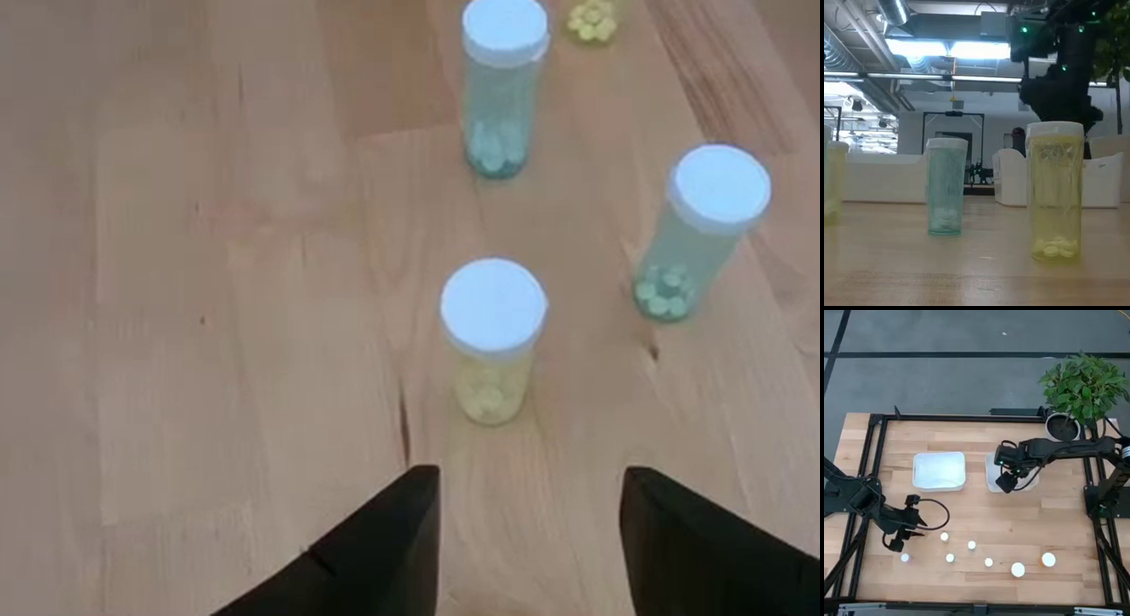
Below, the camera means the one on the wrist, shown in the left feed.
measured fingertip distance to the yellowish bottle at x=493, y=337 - 8 centimetres
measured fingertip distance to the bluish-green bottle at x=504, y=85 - 17 centimetres
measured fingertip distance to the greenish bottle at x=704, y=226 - 12 centimetres
